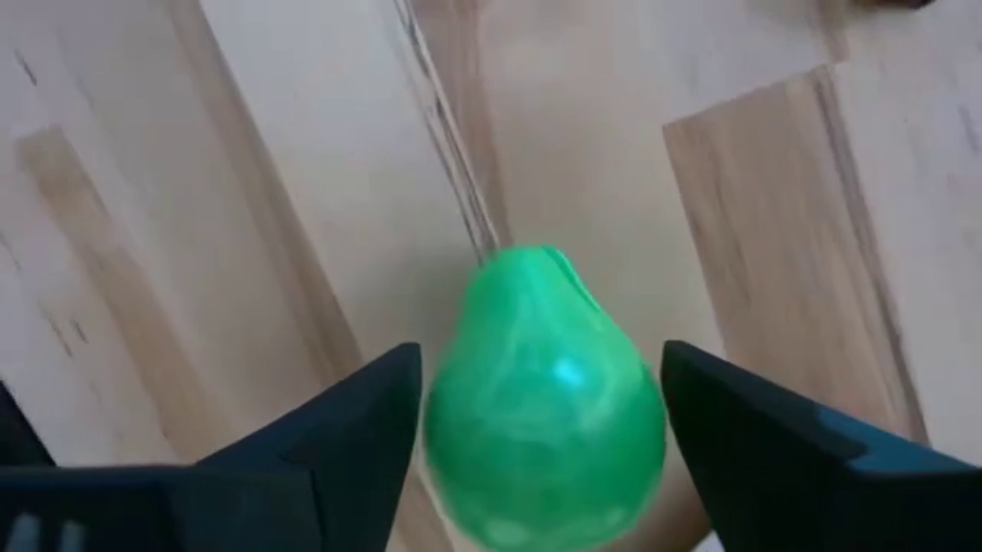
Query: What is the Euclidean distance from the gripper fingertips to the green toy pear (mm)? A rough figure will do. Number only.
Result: 24
